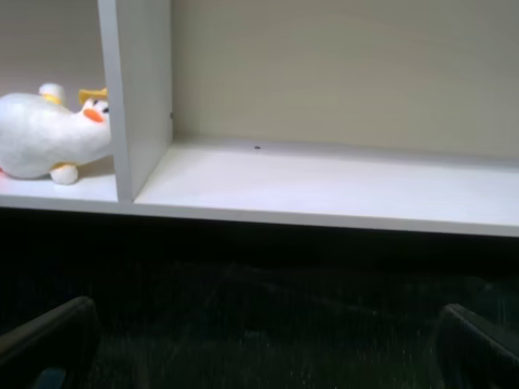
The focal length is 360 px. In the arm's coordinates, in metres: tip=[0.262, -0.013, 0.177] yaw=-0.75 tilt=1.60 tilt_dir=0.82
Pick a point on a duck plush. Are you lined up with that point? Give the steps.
Duck plush: at (44, 138)
Where the gripper would land if lowered straight down: below the picture
Error right in the picture ≈ -0.195 m
Error up in the picture ≈ 0.216 m
Picture right, in the arm's axes = (cos(yaw), sin(yaw)) = (cos(-0.75), sin(-0.75)) = (0.732, -0.682)
Picture up, in the arm's axes = (-sin(yaw), cos(yaw)) = (0.682, 0.732)
Move = error right * picture right + error up * picture up = -0.195 * (0.732, -0.682) + 0.216 * (0.682, 0.732) = (0.005, 0.291) m
Goal = tip + move = (0.262, -0.013) + (0.005, 0.291) = (0.267, 0.278) m
Distance to move = sqrt(0.005^2 + 0.291^2) = 0.291 m
Lined up (within 0.02 m)? 0.291 >= 0.02, so no
